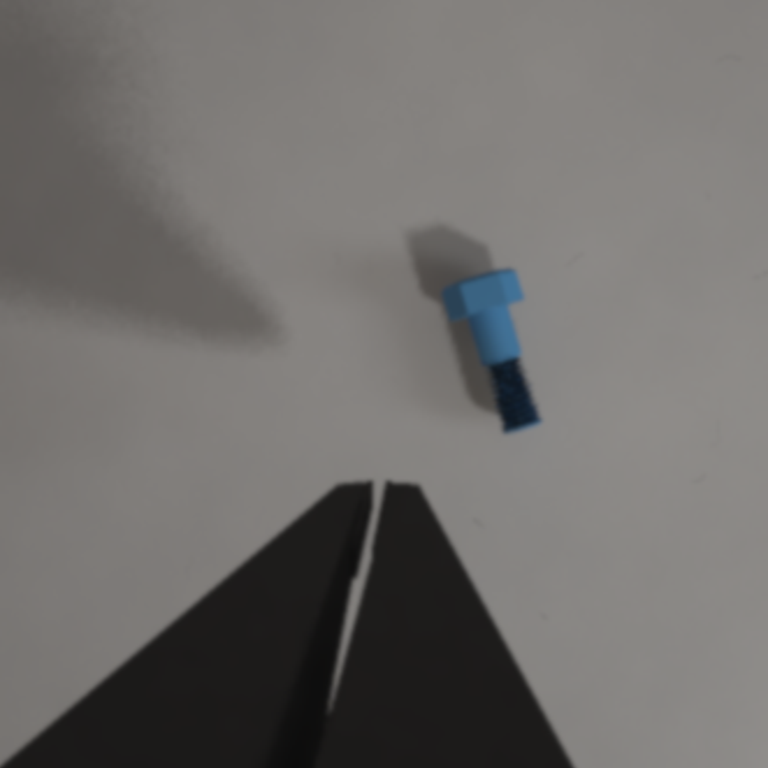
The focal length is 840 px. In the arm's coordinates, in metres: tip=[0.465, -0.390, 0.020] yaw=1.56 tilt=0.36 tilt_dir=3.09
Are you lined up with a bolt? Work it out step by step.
Bolt: at (495, 342)
Spot straight below the gripper: (395, 465)
Gap right in the image: about 0.018 m
Gap up in the image: about 0.023 m
Image right, in the arm's axes = (cos(yaw), sin(yaw)) = (cos(1.56), sin(1.56)) = (0.011, 1.000)
Image up, in the arm's axes = (-sin(yaw), cos(yaw)) = (-1.000, 0.011)
Move = gap right * image right + gap up * image up = 0.018 * (0.011, 1.000) + 0.023 * (-1.000, 0.011) = (-0.023, 0.018) m
Goal = tip + move = (0.465, -0.390) + (-0.023, 0.018) = (0.442, -0.372) m
Distance to move = sqrt((-0.023)^2 + 0.018^2) = 0.029 m
Lined up (within 0.02 m)? 0.029 >= 0.02, so no
